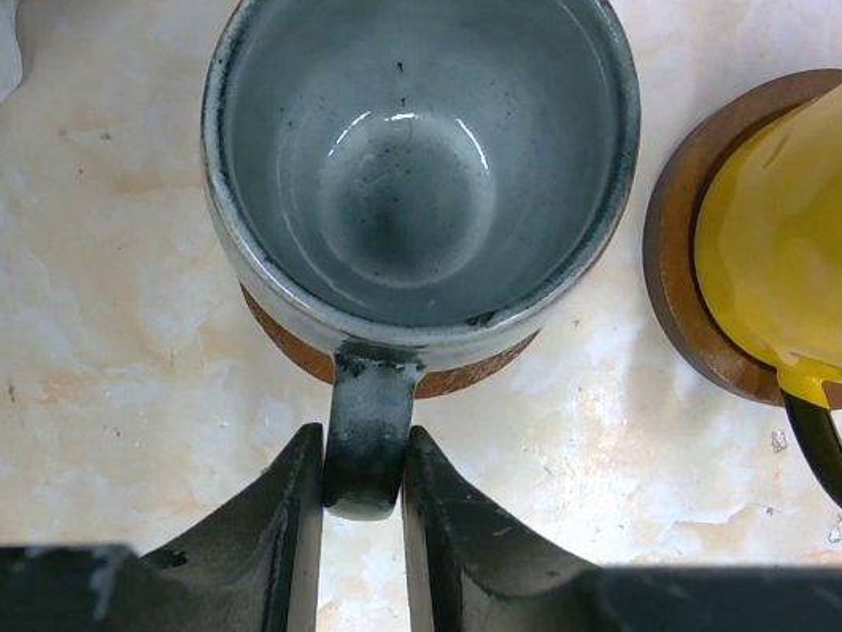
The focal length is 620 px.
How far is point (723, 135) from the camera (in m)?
0.196
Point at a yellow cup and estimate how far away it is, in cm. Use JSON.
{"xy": [777, 231], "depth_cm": 15.4}
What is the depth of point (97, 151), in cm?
20.4
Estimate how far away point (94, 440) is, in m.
0.210
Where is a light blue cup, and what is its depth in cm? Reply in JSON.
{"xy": [421, 143], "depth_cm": 14.3}
